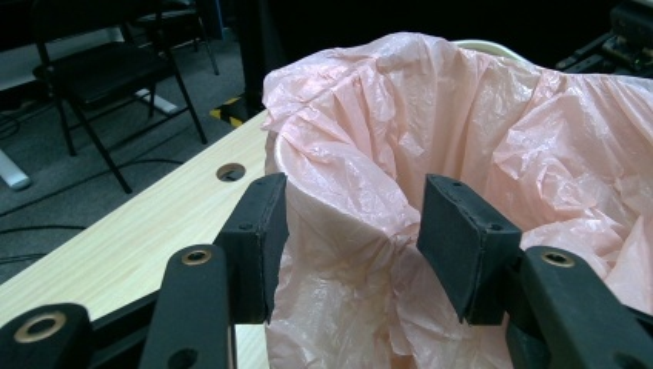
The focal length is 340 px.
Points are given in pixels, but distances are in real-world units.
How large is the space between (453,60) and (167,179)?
19.48 inches

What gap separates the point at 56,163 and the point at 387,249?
6.278 feet

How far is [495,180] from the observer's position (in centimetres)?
19.7

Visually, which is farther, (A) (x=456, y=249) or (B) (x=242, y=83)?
(B) (x=242, y=83)

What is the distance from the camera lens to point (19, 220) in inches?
50.48

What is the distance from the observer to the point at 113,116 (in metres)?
1.79

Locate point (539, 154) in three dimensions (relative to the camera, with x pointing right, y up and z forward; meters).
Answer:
(0.116, 0.016, 0.181)

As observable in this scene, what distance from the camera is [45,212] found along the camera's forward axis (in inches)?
51.80

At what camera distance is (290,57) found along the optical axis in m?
1.66

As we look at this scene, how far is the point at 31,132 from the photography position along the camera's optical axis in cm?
169.1

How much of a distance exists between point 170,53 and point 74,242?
1197 millimetres

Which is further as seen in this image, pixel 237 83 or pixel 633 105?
pixel 237 83

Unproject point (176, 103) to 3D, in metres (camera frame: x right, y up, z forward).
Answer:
(-0.845, 0.457, 1.877)

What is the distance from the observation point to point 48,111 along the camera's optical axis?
184.1cm

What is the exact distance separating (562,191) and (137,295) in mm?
445

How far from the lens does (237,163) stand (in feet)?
1.94

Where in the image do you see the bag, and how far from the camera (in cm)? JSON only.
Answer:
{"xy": [462, 116], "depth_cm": 22.5}

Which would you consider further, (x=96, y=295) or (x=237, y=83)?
(x=237, y=83)
